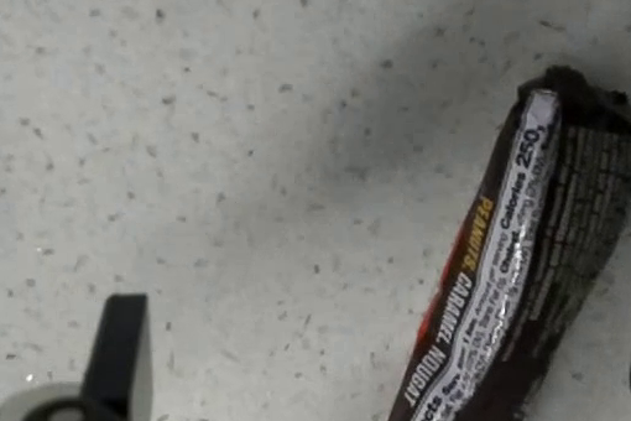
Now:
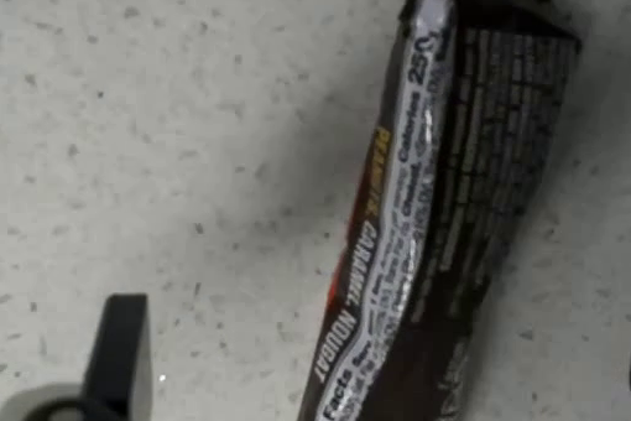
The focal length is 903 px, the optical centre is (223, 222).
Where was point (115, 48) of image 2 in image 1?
[269, 116]
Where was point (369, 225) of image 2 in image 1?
[464, 277]
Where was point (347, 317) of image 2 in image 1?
[436, 352]
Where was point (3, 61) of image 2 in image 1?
[175, 120]
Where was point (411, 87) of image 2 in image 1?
[518, 168]
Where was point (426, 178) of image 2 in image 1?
[524, 244]
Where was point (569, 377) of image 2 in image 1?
[607, 414]
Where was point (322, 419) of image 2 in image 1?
out of view
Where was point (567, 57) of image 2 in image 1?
out of view
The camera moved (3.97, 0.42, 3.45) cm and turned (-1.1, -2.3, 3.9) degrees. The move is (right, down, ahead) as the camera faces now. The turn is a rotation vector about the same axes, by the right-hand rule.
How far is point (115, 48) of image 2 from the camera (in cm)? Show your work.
In image 1: (269, 116)
Lens distortion: small
With the camera's turn undone = (269, 116) rotated by (1.1, 2.3, -3.9) degrees = (298, 94)
Shift in x = 298 - 115 = 183 px
Pixels from centre = 298 - 223 = 75 px
Depth = (focal length · move right - pixels from centre · move ahead) / shift = (903 · 3.97 - 75 · 3.45) / 183 = (3584.91 - 258.75) / 183 = 3326.16 / 183 = 18.2 cm
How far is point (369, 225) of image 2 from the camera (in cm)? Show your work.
In image 1: (464, 277)
Lens distortion: small
With the camera's turn undone = (464, 277) rotated by (1.1, 2.3, -3.9) degrees = (506, 242)
Shift in x = 506 - 369 = 137 px
Pixels from centre = 506 - 223 = 283 px
Depth = (focal length · move right - pixels from centre · move ahead) / shift = (903 · 3.97 - 283 · 3.45) / 137 = (3584.91 - 976.35) / 137 = 2608.56 / 137 = 19.0 cm
